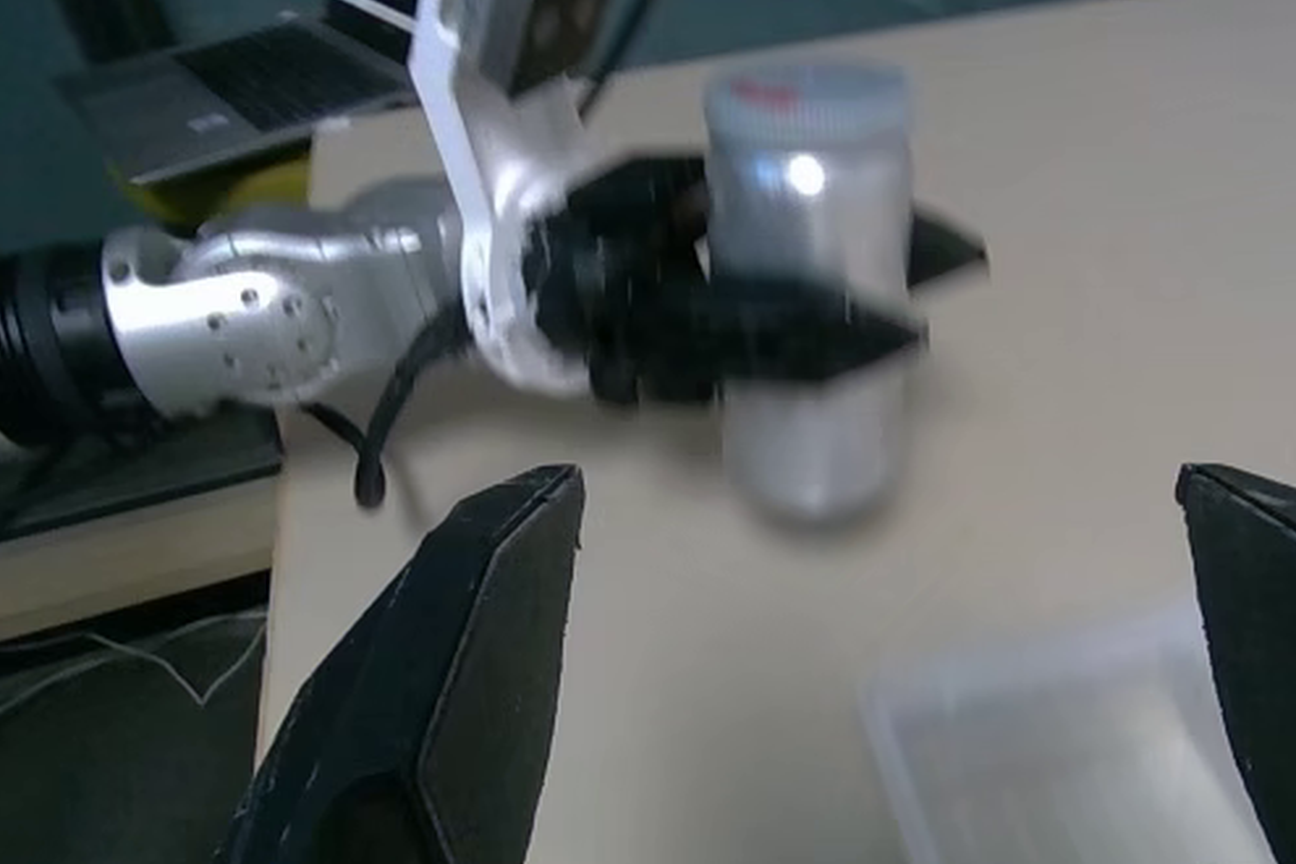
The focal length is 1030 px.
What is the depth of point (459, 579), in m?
0.095
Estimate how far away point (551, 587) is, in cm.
11.4
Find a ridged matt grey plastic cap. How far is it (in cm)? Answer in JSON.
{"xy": [771, 103], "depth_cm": 26.9}
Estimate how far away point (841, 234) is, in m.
0.275
